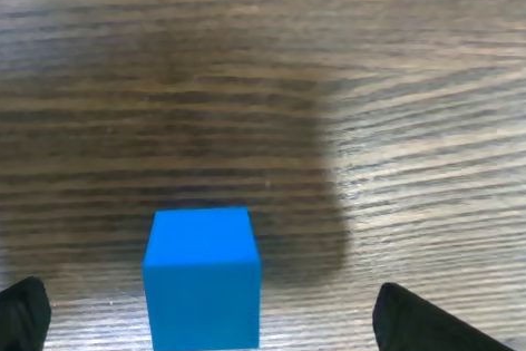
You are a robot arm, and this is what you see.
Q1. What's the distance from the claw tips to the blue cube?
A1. 24 mm

